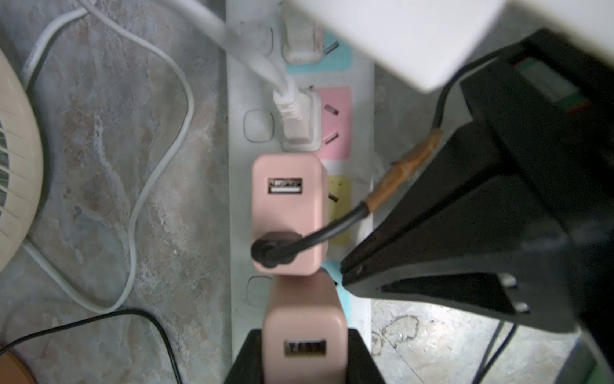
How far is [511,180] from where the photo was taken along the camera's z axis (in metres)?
0.064

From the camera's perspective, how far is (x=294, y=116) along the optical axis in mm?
104

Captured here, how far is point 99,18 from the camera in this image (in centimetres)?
16.7

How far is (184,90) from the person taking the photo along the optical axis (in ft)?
0.540

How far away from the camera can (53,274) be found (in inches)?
6.79

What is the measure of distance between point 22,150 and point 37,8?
0.103 m

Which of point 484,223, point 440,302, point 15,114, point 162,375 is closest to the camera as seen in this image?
point 484,223

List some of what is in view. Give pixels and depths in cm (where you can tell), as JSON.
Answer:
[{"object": "pink USB adapter", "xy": [305, 312], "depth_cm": 6.8}, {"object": "white power strip", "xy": [246, 190]}]

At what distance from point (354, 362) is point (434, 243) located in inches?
1.67

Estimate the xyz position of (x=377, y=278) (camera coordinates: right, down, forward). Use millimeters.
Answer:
(28, 33, 99)

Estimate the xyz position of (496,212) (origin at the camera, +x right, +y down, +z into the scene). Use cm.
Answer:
(4.9, 0.5, 6.5)

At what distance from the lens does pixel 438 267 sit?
7.8 cm

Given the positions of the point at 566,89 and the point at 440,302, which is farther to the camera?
the point at 440,302

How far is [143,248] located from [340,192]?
14.4 centimetres

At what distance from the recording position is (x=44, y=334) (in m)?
0.178

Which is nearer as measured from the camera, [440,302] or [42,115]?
[440,302]

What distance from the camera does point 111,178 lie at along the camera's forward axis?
171 millimetres

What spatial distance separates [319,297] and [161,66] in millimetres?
174
